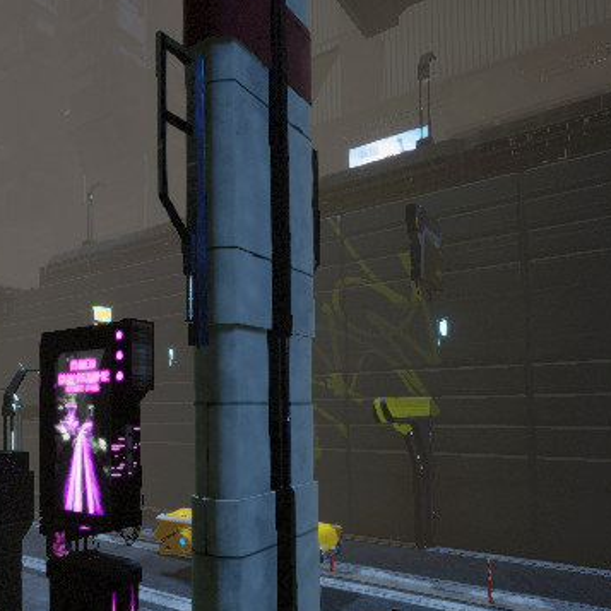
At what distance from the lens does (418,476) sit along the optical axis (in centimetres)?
1805

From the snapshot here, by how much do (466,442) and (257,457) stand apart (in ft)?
43.8

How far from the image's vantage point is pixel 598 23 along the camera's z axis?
33.1 meters

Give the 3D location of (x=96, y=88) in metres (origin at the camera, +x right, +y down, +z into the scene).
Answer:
(-18.26, -18.43, 48.11)

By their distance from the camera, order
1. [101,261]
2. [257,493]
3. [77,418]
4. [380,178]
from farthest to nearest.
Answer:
[101,261]
[380,178]
[77,418]
[257,493]

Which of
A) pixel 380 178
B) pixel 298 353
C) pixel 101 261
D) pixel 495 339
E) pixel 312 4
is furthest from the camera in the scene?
pixel 312 4

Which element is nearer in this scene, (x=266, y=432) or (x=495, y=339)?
(x=266, y=432)

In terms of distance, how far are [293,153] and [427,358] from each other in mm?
12900

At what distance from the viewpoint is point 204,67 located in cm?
692

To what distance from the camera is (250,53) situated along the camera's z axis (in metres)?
7.30

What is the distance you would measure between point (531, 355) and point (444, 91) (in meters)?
24.4

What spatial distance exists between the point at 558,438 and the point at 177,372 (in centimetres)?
1552

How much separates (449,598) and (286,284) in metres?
10.2

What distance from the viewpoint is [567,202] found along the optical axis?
18184 millimetres

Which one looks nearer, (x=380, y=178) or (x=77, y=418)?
(x=77, y=418)

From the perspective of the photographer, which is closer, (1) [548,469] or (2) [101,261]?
(1) [548,469]

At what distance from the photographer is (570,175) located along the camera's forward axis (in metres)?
18.3

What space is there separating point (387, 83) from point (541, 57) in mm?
8722

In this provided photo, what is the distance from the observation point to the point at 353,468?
65.2 feet

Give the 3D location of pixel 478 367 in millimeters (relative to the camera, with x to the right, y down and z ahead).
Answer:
(5408, 2132, 18554)

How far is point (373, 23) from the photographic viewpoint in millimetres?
28618

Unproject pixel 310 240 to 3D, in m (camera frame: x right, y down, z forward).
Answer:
(0.02, -0.88, 8.21)

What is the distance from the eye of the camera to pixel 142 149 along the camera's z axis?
49.0 m
